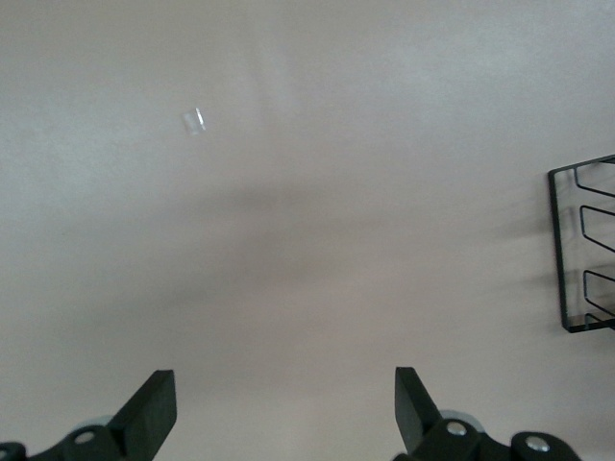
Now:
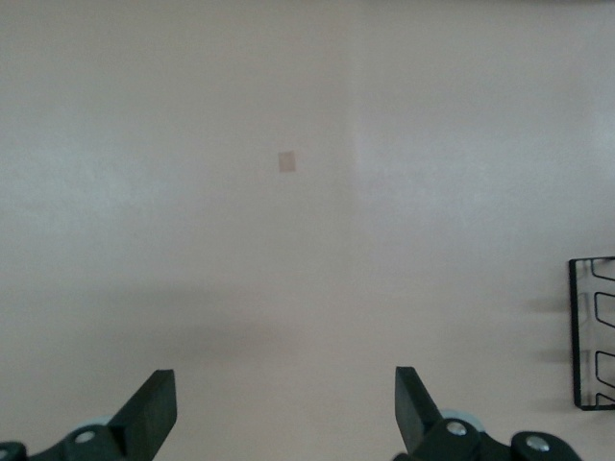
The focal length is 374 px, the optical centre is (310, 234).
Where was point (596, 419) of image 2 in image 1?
[586, 338]
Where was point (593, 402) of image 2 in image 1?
[582, 322]
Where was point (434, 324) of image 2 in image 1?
[396, 269]
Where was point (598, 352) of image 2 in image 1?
[585, 272]
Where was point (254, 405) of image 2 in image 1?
[228, 372]
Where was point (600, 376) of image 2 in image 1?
[588, 297]
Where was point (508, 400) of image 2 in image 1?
[488, 333]
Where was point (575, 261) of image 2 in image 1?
[554, 173]
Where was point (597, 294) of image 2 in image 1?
[582, 208]
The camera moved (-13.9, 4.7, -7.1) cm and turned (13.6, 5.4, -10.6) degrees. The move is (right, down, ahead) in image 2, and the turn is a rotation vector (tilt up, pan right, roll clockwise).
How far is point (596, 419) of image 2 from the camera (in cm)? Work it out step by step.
Match in image 1: (586, 338)
Lens distortion: small
Without the rotation = (586, 338) rotated by (-13.6, -5.4, 10.6) degrees = (530, 482)
Parallax in x = 530 - 596 = -66 px
Pixels from centre = 530 - 310 = 220 px
Depth = (focal length * move right - pixels from centre * move ahead) / parallax = (374 * (-13.9) - 220 * (-7.1)) / (-66) = (-5198.6 - (-1562)) / (-66) = -3636.6 / (-66) = 55.1 cm
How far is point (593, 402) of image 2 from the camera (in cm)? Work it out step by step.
Match in image 1: (582, 322)
Lens distortion: small
Without the rotation = (582, 322) rotated by (-13.6, -5.4, 10.6) degrees = (527, 463)
Parallax in x = 527 - 593 = -66 px
Pixels from centre = 527 - 310 = 217 px
Depth = (focal length * move right - pixels from centre * move ahead) / parallax = (374 * (-13.9) - 217 * (-7.1)) / (-66) = (-5198.6 - (-1540.7)) / (-66) = -3657.9 / (-66) = 55.4 cm
